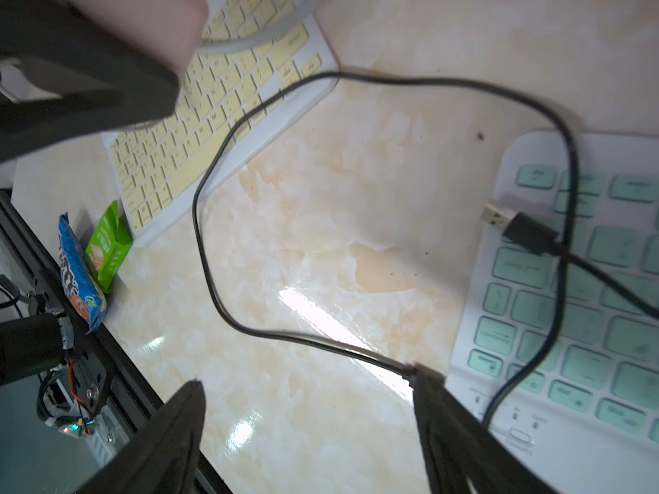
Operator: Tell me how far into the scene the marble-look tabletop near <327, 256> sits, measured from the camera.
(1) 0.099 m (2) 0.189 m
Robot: 2
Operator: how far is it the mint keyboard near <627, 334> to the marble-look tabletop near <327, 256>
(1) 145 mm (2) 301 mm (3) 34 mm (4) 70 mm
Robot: 1
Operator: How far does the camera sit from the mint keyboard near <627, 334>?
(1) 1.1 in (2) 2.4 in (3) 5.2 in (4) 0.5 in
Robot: 3
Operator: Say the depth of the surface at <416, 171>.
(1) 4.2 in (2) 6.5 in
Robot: 2
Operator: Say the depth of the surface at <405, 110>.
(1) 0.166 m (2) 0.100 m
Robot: 1
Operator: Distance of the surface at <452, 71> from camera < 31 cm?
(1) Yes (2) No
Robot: 1
